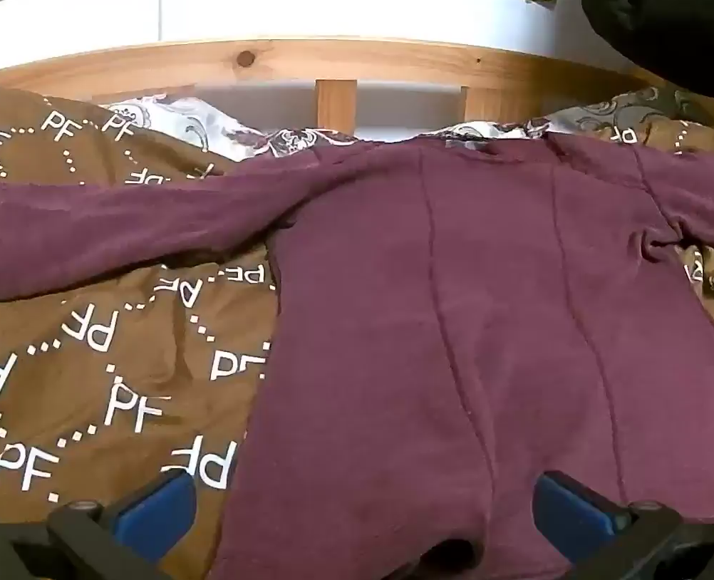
> Which of these two is further from the camera: point 515,517, the wooden bed rail at 288,62?
wooden bed rail at 288,62
> between point 506,284 and the white wall at 60,15 which is further from camera
white wall at 60,15
> Estimate depth: point 6,343. Answer in mm. No need to be exact. Digits only.
235
